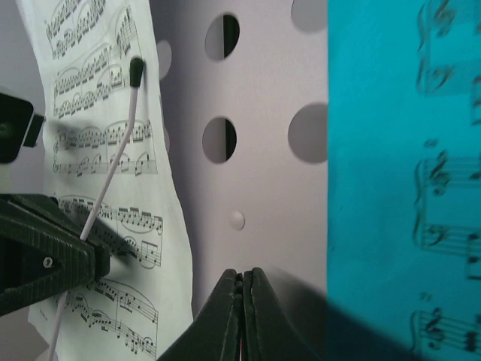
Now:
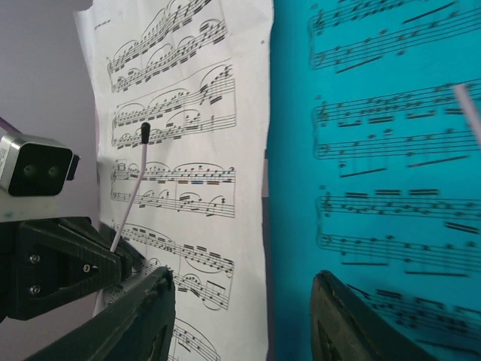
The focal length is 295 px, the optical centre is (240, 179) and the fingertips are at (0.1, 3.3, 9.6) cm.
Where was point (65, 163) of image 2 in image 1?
[22, 122]
